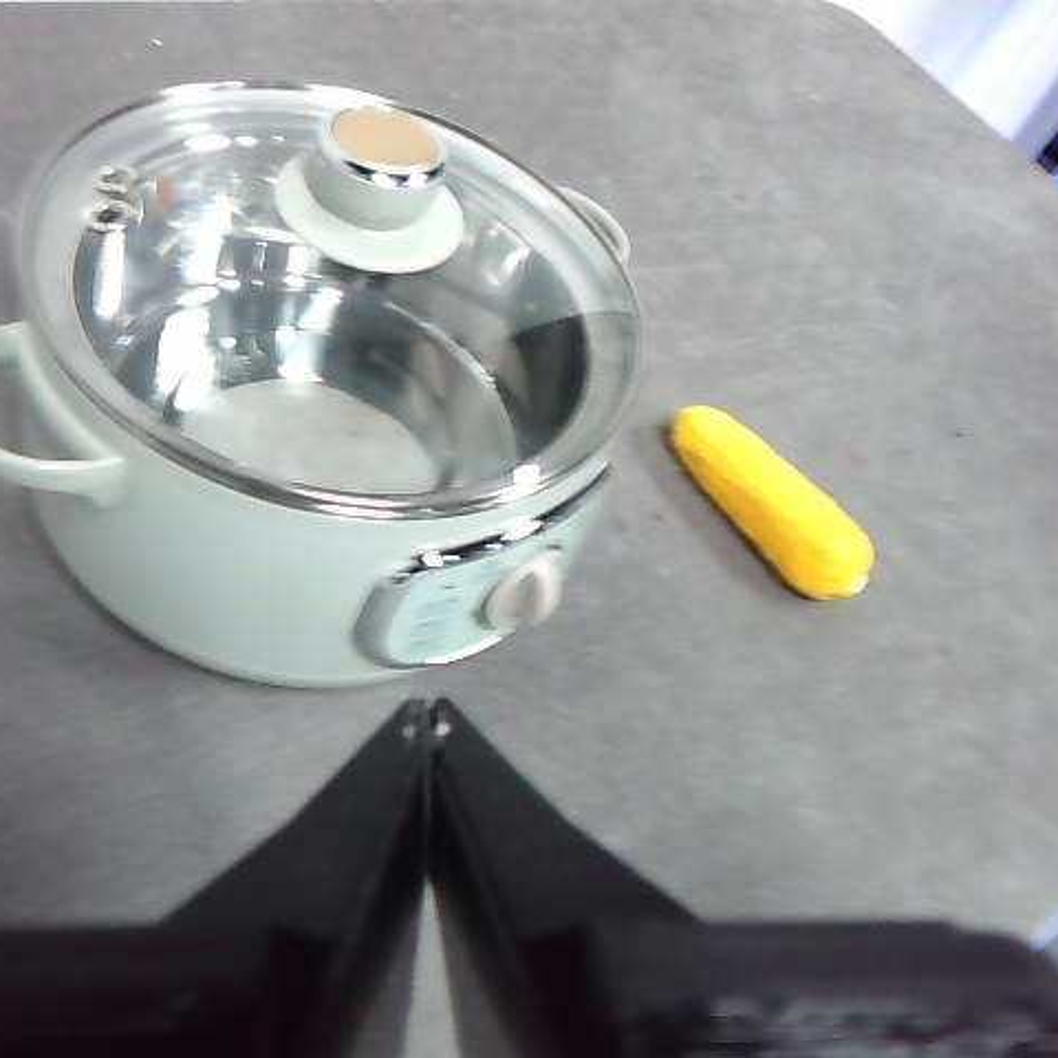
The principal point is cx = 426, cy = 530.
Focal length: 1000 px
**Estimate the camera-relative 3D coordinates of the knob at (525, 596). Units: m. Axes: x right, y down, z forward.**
[0.037, 0.025, 0.377]

